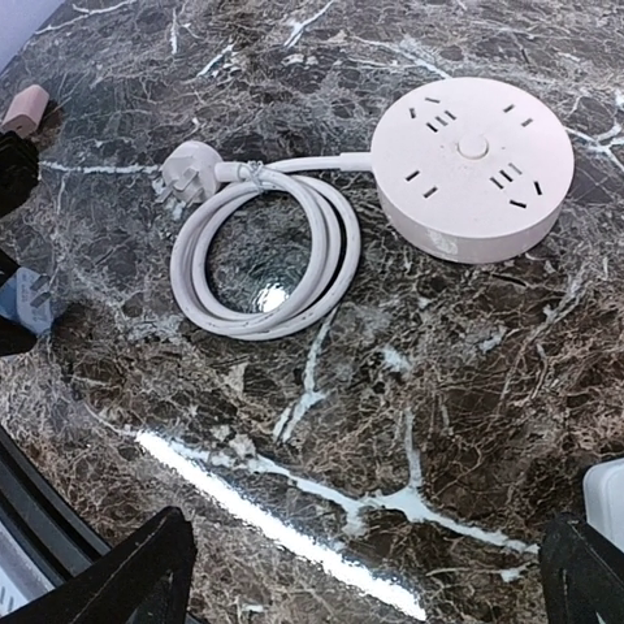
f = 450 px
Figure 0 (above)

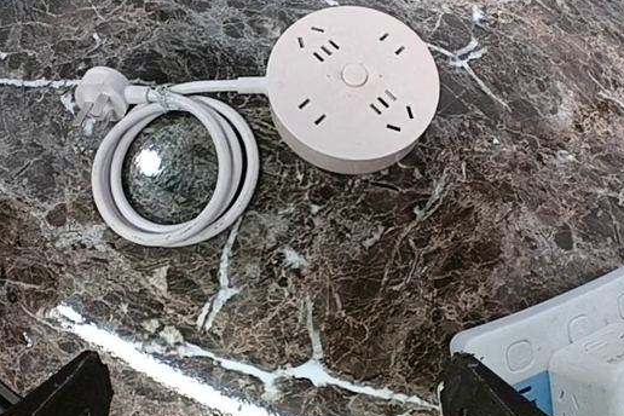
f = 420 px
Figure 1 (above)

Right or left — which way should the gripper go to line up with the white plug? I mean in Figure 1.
Left

